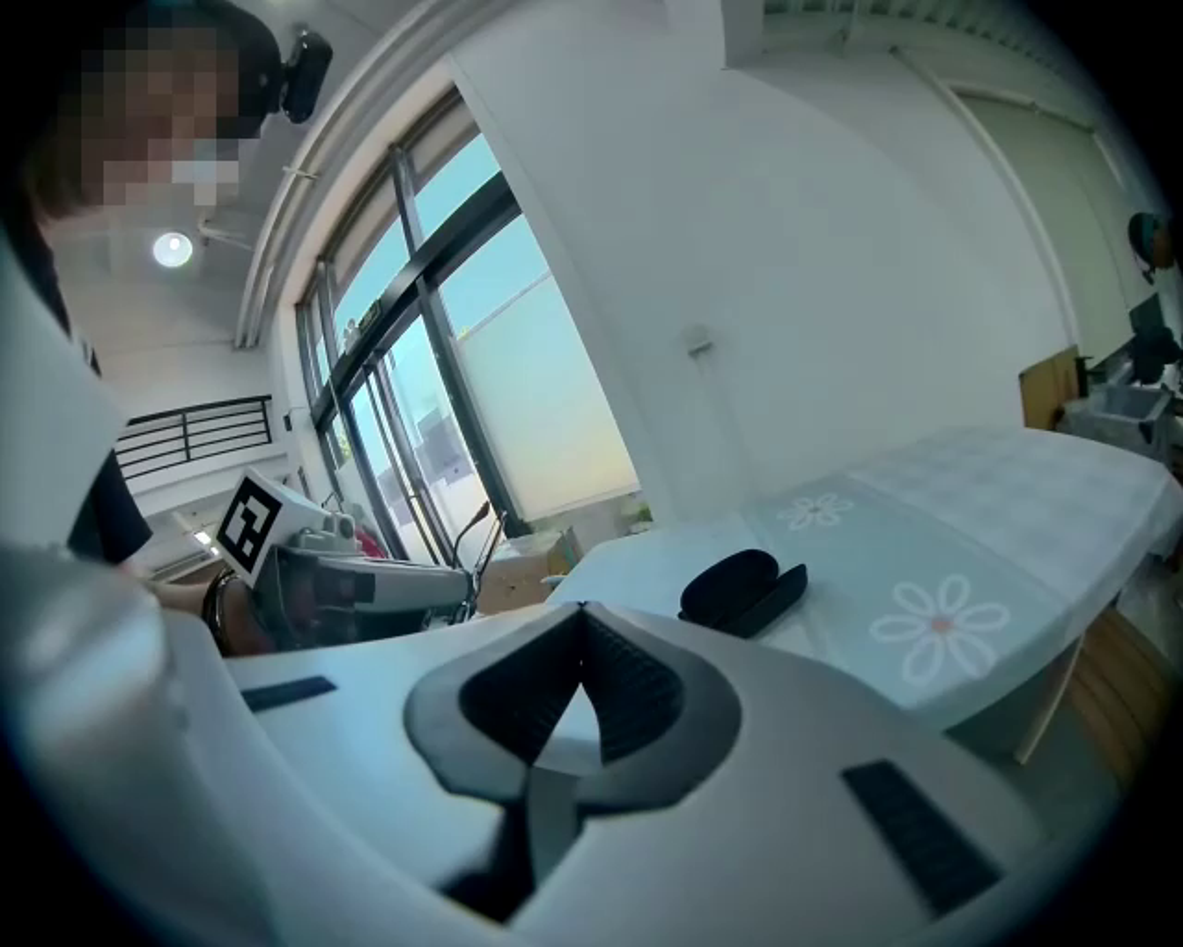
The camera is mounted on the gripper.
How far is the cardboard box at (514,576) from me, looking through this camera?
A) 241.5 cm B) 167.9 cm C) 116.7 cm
C
